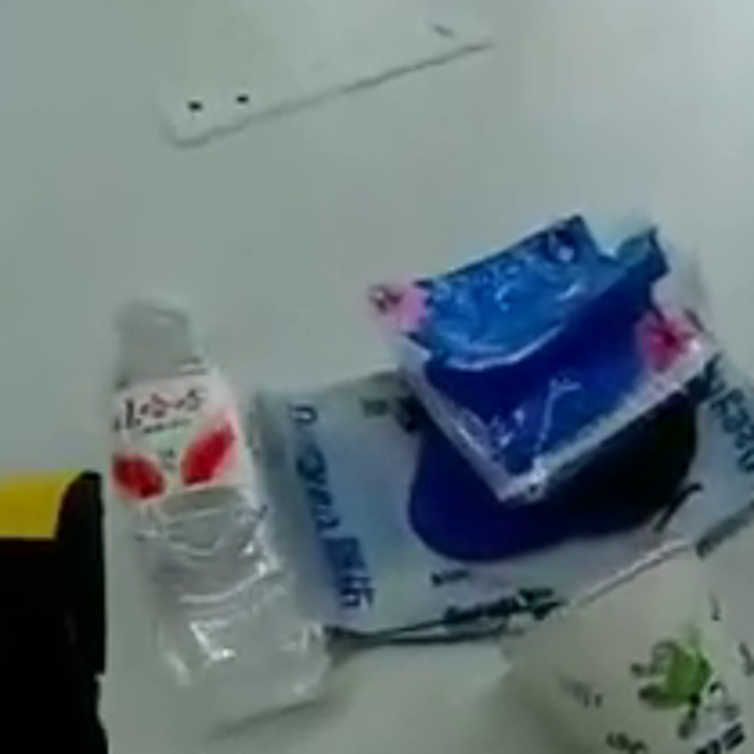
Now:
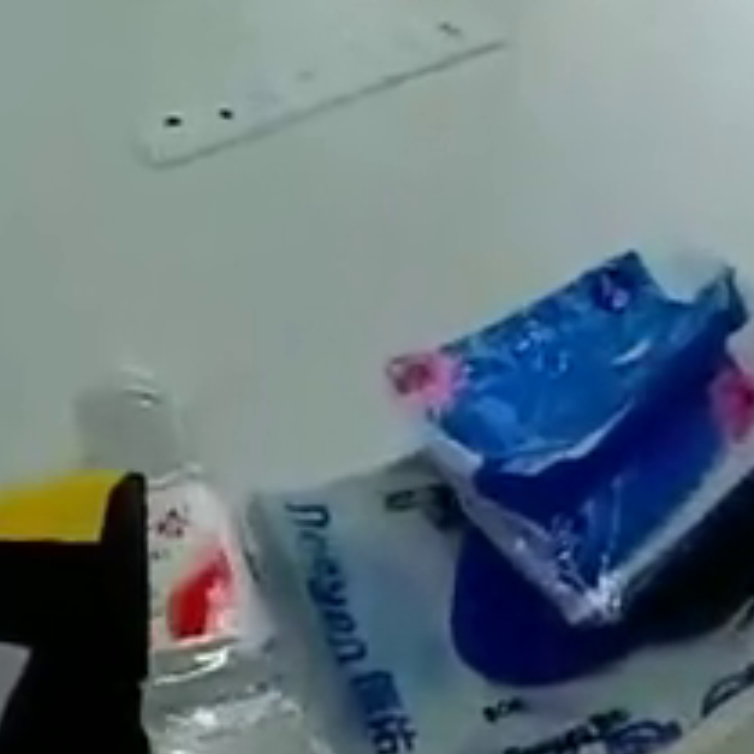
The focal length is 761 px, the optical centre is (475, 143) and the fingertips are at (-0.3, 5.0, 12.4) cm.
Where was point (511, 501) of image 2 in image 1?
[455, 392]
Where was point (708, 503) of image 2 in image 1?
[629, 417]
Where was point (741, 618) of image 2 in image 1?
[656, 523]
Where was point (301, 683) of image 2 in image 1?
[285, 543]
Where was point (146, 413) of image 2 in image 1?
[171, 330]
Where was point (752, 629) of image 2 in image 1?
[665, 532]
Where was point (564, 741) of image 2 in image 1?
[497, 607]
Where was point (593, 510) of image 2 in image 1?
[527, 412]
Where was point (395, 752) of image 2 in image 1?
[357, 604]
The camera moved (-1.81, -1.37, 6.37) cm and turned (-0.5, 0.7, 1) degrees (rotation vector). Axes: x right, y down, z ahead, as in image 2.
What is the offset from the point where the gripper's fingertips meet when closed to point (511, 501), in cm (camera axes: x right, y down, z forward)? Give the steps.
Match in image 1: (455, 392)
Lens distortion: too large to triangulate
Depth ≈ 19.7 cm
Right of the camera ≈ 1.0 cm
Down from the camera ≈ 10.1 cm
Offset = (right, down, depth) - fingertips = (1.0, 10.1, 19.7) - (-0.3, 5.0, 12.4) = (1.3, 5.1, 7.3) cm
Would closing now pinch that exact spot? no
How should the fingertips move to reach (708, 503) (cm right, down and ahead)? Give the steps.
Match in image 1: (629, 417)
Lens distortion: too large to triangulate
Depth ≈ 22.4 cm
Right of the camera ≈ 7.7 cm
Down from the camera ≈ 11.9 cm
Offset = (right, down, depth) - fingertips = (7.7, 11.9, 22.4) - (-0.3, 5.0, 12.4) = (8.0, 6.9, 10.0) cm
Would closing now pinch that exact spot? no
